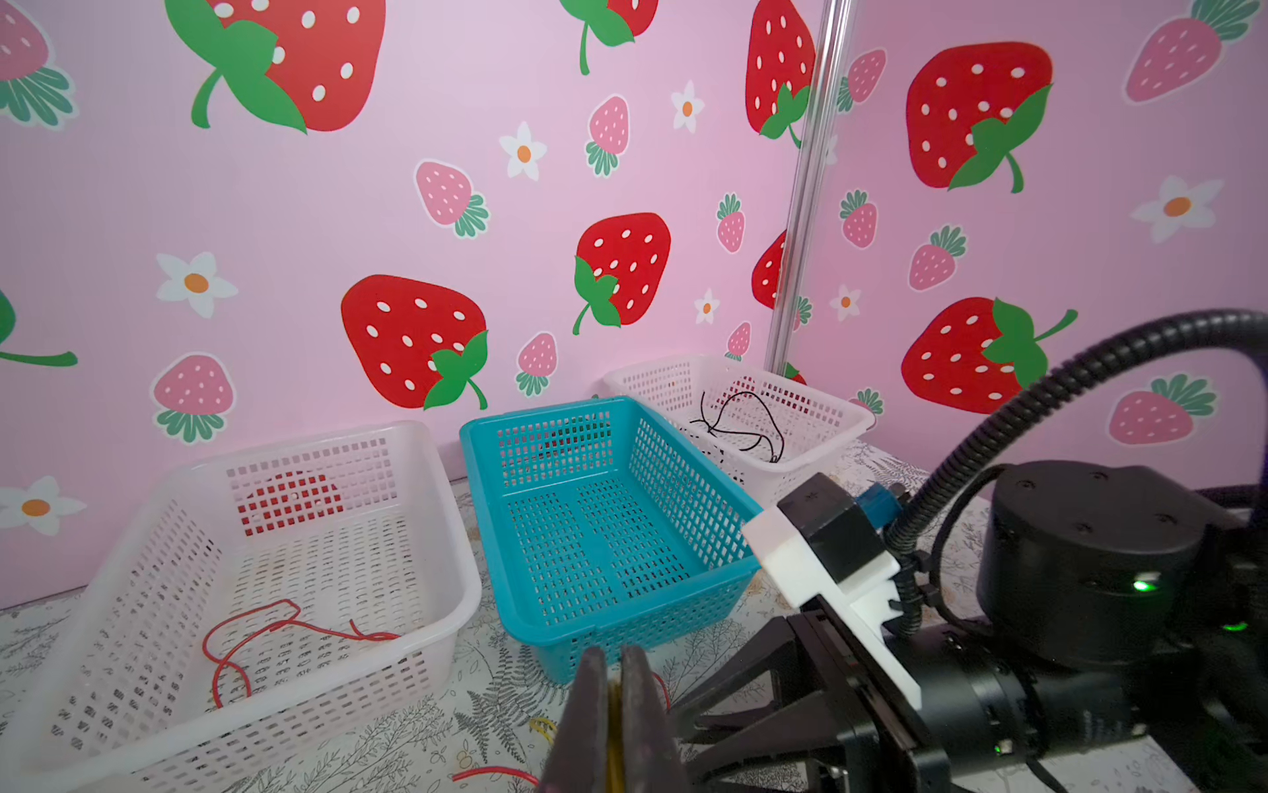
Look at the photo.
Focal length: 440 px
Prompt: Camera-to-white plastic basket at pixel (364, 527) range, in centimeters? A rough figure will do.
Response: 56 centimeters.

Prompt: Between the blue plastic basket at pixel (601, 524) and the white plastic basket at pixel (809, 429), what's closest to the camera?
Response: The blue plastic basket.

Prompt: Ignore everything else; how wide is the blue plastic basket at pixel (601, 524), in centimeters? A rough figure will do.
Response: 26 centimeters.

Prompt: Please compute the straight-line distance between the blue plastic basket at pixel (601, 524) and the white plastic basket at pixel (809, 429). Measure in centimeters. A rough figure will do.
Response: 37 centimeters.

